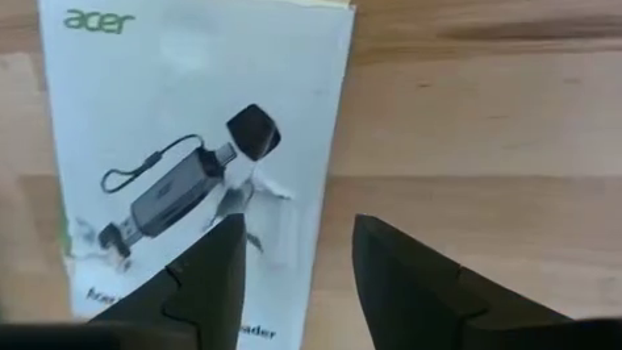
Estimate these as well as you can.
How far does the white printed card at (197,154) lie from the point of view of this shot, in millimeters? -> 132 millimeters
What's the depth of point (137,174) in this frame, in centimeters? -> 13.7 centimeters
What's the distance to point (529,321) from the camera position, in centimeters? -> 6.3 centimeters
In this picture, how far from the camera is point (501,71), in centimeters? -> 11.8 centimeters
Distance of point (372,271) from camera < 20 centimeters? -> yep
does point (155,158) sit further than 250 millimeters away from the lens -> nope
